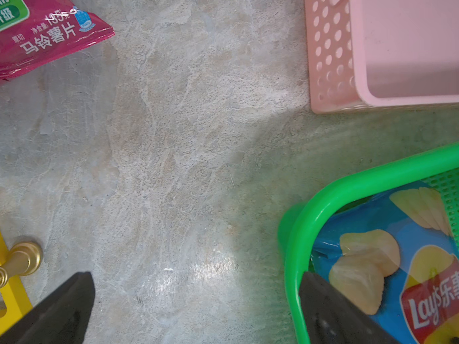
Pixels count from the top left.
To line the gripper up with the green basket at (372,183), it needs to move 12.3 cm to the right.
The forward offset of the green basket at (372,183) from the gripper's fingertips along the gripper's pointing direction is 6.9 cm.
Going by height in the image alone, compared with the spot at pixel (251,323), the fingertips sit higher.
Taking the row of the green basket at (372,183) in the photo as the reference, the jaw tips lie below it.
